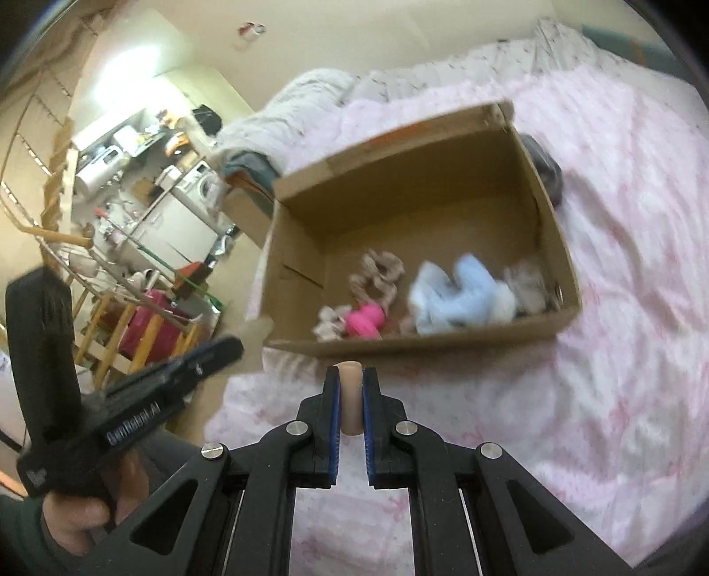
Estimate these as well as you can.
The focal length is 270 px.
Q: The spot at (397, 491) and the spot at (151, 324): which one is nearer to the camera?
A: the spot at (397, 491)
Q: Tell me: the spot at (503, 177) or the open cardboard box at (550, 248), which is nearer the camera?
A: the open cardboard box at (550, 248)
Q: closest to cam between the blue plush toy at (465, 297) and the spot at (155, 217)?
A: the blue plush toy at (465, 297)
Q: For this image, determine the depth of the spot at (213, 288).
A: 197.3 cm
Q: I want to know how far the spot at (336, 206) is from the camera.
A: 32.6 cm
